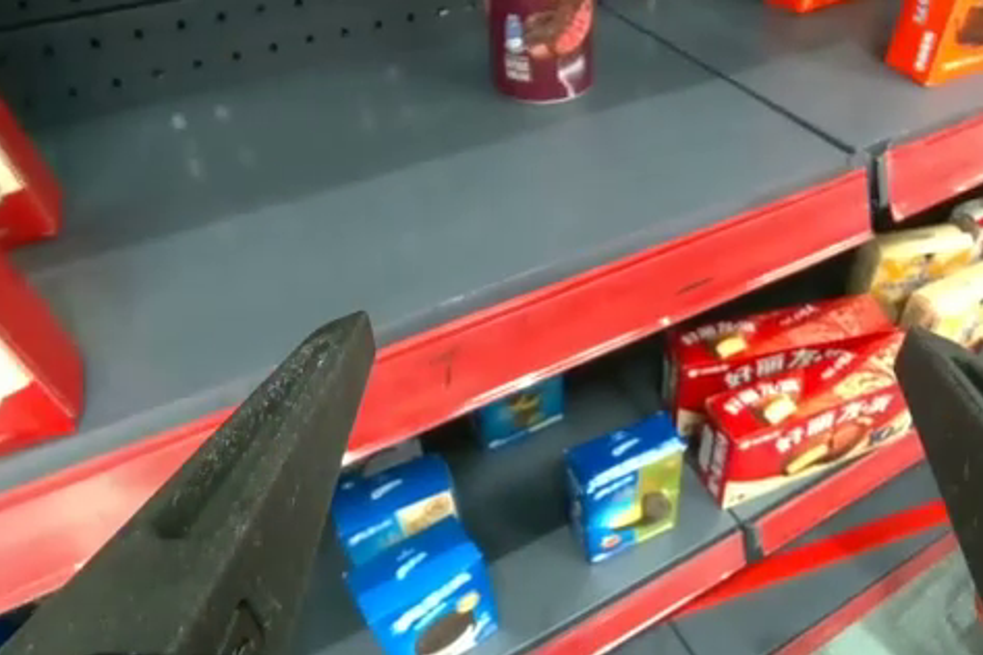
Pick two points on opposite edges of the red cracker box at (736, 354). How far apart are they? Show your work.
Actual span ≈ 22.1 cm
Endpoints: (665, 392), (846, 296)
Span in pixels = √((846 − 665)² + (392 − 296)²) = 205 px
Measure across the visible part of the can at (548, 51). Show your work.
Actual span ≈ 6.0 cm
Endpoints: (490, 51), (590, 51)
Span in pixels = 590 − 490 = 100 px
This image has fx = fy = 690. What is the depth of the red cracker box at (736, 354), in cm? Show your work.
Distance from the camera = focal length × actual span ÷ span in pixels = 690 × 22.1 ÷ 205 = 74.4 cm
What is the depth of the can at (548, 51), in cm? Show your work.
Distance from the camera = focal length × actual span ÷ span in pixels = 690 × 6.0 ÷ 100 = 41.4 cm
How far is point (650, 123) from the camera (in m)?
0.406
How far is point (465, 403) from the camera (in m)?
0.307
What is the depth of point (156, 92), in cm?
43.4
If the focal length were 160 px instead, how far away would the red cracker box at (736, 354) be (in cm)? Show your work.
Distance from the camera = focal length × actual span ÷ span in pixels = 160 × 22.1 ÷ 205 = 17.2 cm
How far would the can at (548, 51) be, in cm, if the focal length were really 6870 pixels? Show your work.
Distance from the camera = focal length × actual span ÷ span in pixels = 6870 × 6.0 ÷ 100 = 412.2 cm
